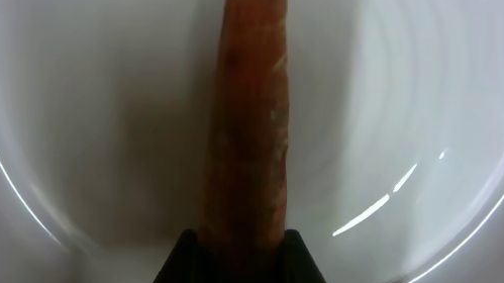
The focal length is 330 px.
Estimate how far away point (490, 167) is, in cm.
8.9
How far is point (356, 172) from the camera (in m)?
0.091
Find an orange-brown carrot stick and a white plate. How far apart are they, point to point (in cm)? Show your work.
Orange-brown carrot stick: pixel (243, 208), depth ≈ 7.3 cm
White plate: pixel (67, 33), depth ≈ 8.5 cm
Gap across the image ≈ 6.3 cm
Depth gap = 8.5 - 7.3 = 1.2 cm
Distance = √(gap across the image² + depth gap²) = √(6.3² + 1.2²) = 6.4 cm
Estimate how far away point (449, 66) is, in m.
0.083
